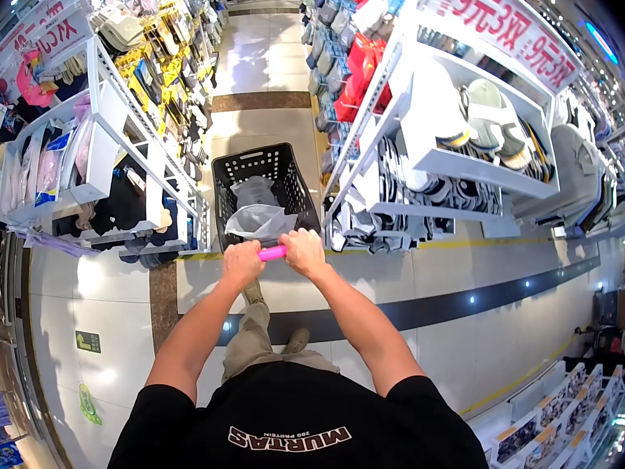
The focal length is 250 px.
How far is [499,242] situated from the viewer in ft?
6.607

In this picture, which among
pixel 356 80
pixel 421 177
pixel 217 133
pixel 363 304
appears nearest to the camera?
pixel 363 304

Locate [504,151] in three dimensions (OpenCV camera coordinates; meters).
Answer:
(0.465, -0.208, 0.444)

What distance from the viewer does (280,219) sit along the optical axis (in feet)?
3.349

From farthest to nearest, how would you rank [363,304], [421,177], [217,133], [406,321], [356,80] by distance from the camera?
[217,133], [406,321], [356,80], [421,177], [363,304]

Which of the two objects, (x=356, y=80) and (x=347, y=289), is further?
(x=356, y=80)

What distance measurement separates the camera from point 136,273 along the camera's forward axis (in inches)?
57.16

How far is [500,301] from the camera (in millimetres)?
1926

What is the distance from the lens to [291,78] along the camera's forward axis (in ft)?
6.877

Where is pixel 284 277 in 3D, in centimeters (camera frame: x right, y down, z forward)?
(-22.6, 34.5, 199.9)

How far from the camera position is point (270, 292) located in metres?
1.460

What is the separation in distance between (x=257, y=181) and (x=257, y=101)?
41.27 inches

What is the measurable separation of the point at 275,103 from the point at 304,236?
184.0 cm

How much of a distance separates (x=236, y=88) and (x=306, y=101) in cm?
68.5

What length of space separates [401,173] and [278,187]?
96.3 cm

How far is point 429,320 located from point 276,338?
1213mm

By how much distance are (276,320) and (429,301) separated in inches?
45.46

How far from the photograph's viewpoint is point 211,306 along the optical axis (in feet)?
1.379

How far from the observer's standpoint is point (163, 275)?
4.823 ft

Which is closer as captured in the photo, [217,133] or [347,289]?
[347,289]

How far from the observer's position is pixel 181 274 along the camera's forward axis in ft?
4.943

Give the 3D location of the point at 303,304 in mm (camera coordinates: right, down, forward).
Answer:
(-53, 417, 1449)

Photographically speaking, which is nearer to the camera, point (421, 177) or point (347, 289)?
point (347, 289)
